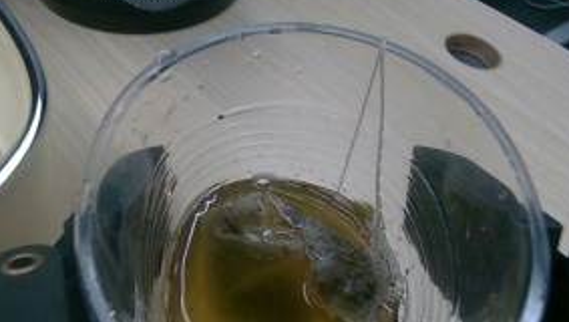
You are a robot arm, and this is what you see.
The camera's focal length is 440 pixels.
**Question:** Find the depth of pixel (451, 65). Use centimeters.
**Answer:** 37.6

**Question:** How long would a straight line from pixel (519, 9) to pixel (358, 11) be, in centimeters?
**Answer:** 167.9

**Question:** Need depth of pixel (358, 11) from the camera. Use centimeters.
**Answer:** 40.4

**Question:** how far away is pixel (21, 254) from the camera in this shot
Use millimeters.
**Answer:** 67

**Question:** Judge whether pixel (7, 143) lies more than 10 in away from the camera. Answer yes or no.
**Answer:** no

